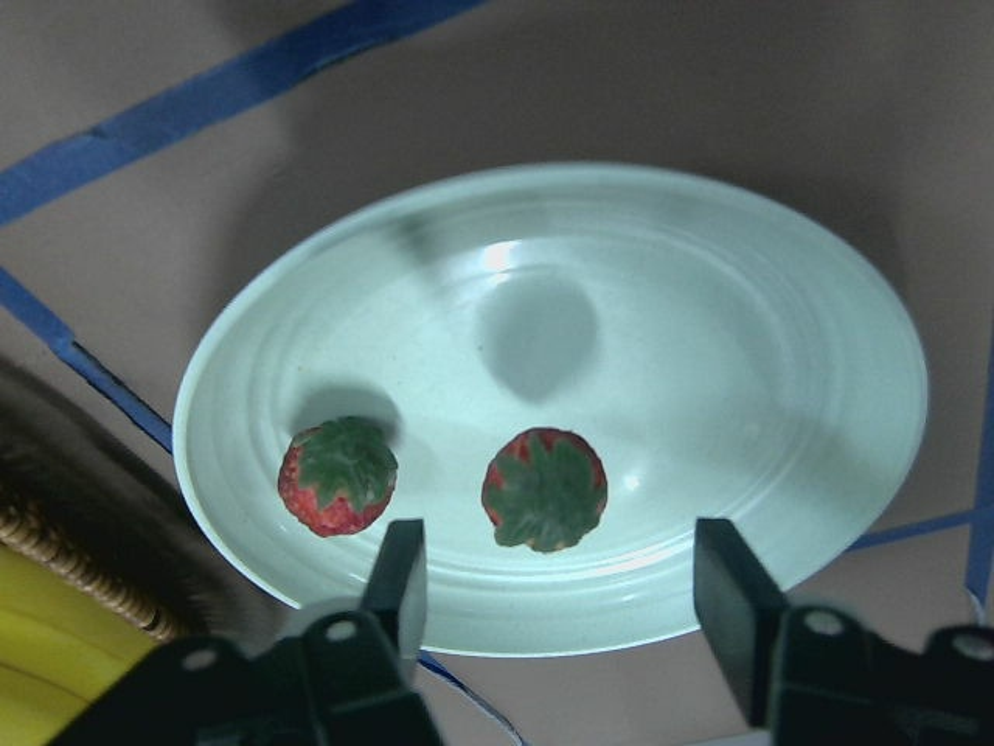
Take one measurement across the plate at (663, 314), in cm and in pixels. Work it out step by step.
Physical span ~ 18.4 cm
Edges: (176, 409), (924, 409)
Span in pixels = 924 - 176 = 748 px
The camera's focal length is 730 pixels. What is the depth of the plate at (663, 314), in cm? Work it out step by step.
Distance from the camera = focal length * physical span / span in pixels = 730 * 18.4 / 748 = 18.0 cm
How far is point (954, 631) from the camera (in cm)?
10.3
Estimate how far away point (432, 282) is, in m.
0.170
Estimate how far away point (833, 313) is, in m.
0.173
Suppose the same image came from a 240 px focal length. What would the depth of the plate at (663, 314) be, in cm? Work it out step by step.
Distance from the camera = focal length * physical span / span in pixels = 240 * 18.4 / 748 = 5.9 cm
